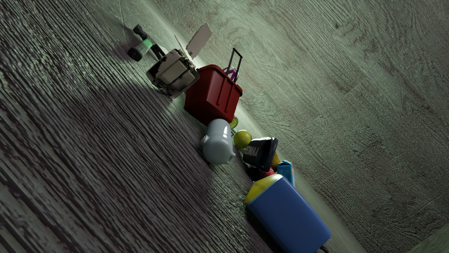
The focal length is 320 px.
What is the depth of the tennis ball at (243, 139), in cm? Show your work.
Edge pixels: (242, 129), (242, 149)
Actual size across the line of sight ~ 6.7 cm
Apparent size = 149 - 129 = 20 px
Distance from the camera = focal length * actual size / apparent size = 320 * 6.7 / 20 = 107.2 cm
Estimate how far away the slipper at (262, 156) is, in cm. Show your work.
Edge pixels: (273, 137), (262, 171)
Actual size across the line of sight ~ 11.5 cm
Apparent size = sqrt((273 - 262)**2 + (171 - 137)**2) = 36 px
Distance from the camera = focal length * actual size / apparent size = 320 * 11.5 / 36 = 102.2 cm
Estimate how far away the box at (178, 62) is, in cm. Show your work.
Edge pixels: (151, 82), (211, 33)
Actual size across the line of sight ~ 18.8 cm
Apparent size = sqrt((211 - 151)**2 + (82 - 33)**2) = 77 px
Distance from the camera = focal length * actual size / apparent size = 320 * 18.8 / 77 = 78.1 cm
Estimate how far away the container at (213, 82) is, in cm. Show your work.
Edge pixels: (234, 48), (205, 125)
Actual size across the line of sight ~ 23.2 cm
Apparent size = sqrt((234 - 205)**2 + (125 - 48)**2) = 82 px
Distance from the camera = focal length * actual size / apparent size = 320 * 23.2 / 82 = 90.5 cm
